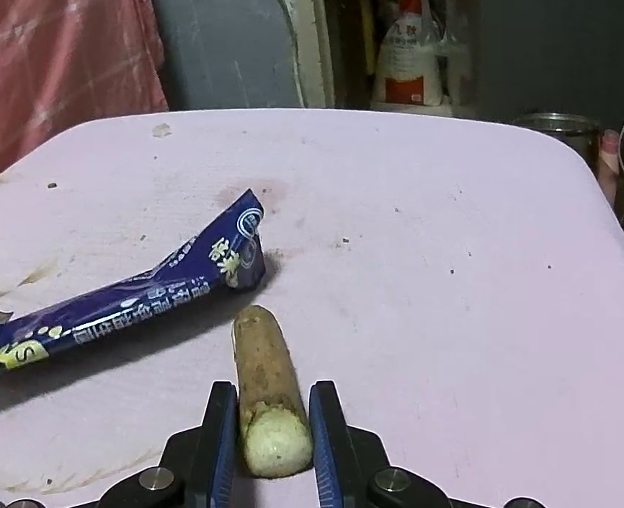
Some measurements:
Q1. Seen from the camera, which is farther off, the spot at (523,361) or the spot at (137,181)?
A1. The spot at (137,181)

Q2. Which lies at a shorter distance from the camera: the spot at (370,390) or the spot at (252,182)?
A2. The spot at (370,390)

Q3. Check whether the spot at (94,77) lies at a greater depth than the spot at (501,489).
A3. Yes

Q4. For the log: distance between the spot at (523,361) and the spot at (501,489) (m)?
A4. 0.046 meters

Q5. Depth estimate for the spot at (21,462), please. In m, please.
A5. 0.111 meters

